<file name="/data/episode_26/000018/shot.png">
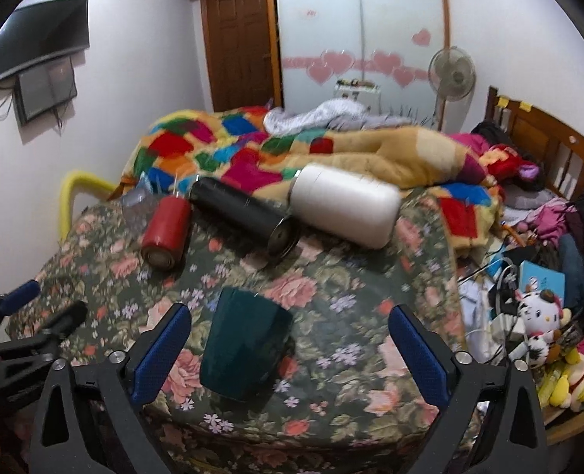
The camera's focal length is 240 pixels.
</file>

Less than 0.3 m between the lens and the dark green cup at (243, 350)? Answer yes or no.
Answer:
Yes
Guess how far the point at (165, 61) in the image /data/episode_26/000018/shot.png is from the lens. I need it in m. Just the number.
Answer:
1.479
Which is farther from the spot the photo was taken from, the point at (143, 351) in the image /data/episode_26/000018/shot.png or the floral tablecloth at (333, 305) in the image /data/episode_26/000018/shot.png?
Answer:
floral tablecloth at (333, 305) in the image /data/episode_26/000018/shot.png
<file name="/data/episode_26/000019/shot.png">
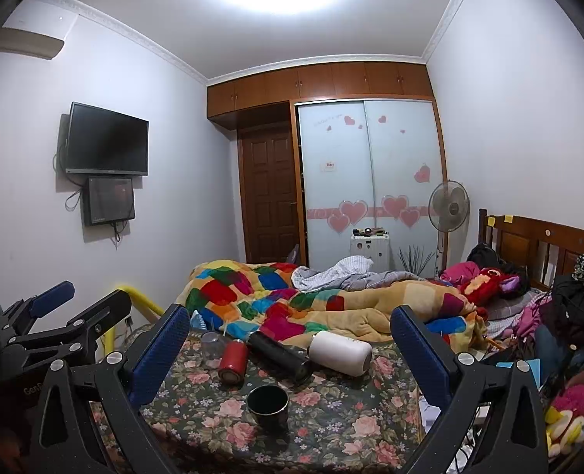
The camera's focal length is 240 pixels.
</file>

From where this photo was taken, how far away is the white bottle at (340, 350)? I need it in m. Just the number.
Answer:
0.454
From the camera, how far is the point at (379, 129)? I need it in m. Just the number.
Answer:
2.034
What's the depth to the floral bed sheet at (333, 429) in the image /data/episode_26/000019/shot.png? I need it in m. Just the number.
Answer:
0.315
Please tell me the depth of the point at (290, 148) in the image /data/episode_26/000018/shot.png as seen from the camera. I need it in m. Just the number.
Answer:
0.730
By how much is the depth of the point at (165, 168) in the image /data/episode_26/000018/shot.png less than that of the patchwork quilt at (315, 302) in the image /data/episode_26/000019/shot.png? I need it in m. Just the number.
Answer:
0.356
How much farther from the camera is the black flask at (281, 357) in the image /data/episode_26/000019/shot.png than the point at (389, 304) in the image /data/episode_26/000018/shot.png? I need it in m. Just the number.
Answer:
0.236
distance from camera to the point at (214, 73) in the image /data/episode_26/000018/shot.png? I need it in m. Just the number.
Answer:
2.130
